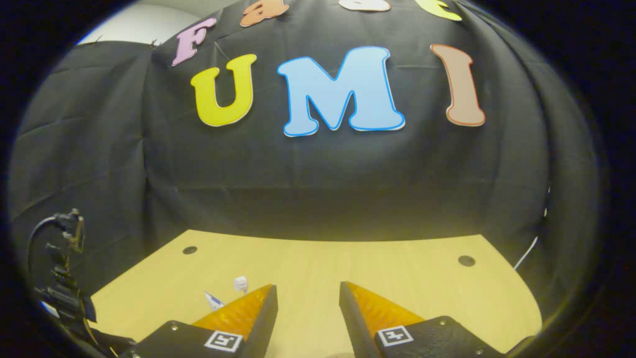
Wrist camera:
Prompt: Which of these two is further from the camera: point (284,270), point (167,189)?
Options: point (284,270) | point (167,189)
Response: point (167,189)

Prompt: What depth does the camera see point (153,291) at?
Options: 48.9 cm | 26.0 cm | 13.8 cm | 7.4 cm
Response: 26.0 cm

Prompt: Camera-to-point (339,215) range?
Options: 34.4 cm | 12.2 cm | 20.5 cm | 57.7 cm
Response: 57.7 cm

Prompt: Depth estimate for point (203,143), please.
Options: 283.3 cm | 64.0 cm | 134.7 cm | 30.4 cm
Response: 64.0 cm

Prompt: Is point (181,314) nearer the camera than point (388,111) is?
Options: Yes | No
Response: Yes

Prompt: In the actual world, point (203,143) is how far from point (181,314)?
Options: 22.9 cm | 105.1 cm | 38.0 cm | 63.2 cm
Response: 63.2 cm

